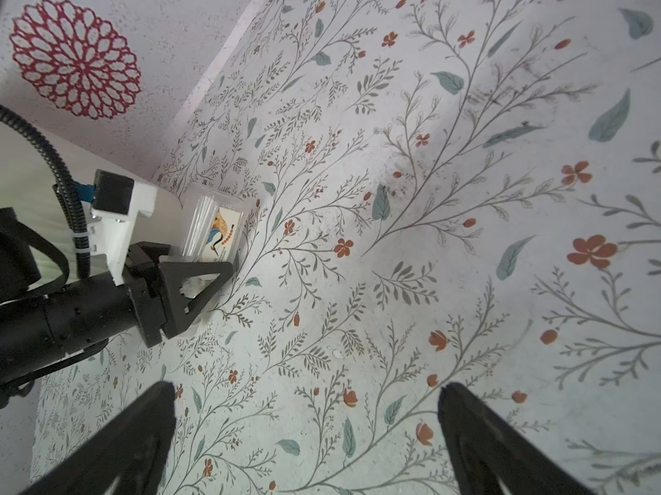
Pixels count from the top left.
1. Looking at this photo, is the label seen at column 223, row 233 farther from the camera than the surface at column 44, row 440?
Nope.
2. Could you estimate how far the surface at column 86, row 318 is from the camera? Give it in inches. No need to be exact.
The surface at column 86, row 318 sits about 9 in away.
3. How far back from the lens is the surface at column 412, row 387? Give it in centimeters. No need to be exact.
20 cm, roughly.
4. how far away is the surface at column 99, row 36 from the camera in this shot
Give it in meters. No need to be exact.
It's roughly 0.42 m from the lens.
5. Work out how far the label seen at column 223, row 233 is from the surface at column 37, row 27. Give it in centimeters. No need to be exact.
Roughly 44 cm.
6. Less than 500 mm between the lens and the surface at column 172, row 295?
Yep.
